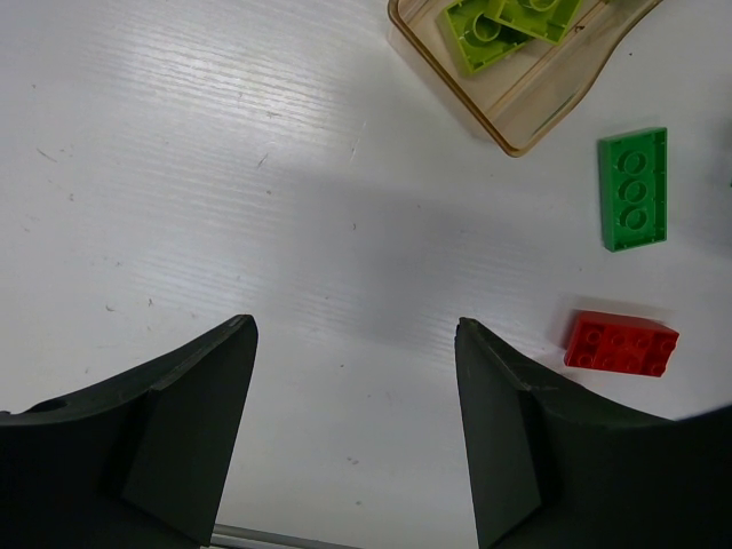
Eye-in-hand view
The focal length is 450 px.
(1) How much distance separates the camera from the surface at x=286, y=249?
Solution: Maybe 0.263 metres.
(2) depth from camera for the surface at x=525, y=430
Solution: Depth: 0.074 metres.
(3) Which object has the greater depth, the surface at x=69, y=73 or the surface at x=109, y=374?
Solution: I think the surface at x=109, y=374.
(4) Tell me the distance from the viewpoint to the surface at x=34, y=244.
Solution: Roughly 0.257 metres.
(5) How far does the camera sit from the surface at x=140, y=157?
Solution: Approximately 0.242 metres.
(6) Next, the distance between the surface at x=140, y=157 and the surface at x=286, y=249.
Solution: roughly 0.093 metres
